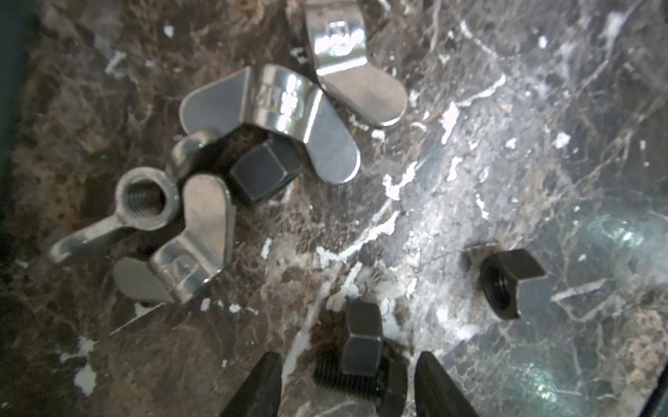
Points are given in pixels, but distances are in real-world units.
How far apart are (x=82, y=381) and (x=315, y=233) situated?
0.328 ft

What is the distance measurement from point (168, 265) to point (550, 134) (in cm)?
13.6

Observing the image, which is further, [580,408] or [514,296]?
[580,408]

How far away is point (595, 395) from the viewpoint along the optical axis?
0.11 metres

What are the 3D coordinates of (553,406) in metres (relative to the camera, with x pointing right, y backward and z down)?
(0.094, -0.106, 0.079)

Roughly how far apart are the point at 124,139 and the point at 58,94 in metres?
0.02

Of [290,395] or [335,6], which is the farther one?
[290,395]

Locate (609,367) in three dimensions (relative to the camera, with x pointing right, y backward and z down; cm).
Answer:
(11.7, -10.5, 6.3)

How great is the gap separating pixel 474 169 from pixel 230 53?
3.65 inches

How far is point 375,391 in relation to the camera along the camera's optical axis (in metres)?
0.09

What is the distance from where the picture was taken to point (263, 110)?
0.251 feet

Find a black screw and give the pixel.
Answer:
[342,378]

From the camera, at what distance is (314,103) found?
0.08 meters

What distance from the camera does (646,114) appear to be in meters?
0.09

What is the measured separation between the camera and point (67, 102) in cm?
9.2

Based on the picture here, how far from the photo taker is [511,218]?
0.10 meters

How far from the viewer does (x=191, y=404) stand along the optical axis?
0.10 m

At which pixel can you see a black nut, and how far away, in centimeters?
(506,281), 8.4 centimeters
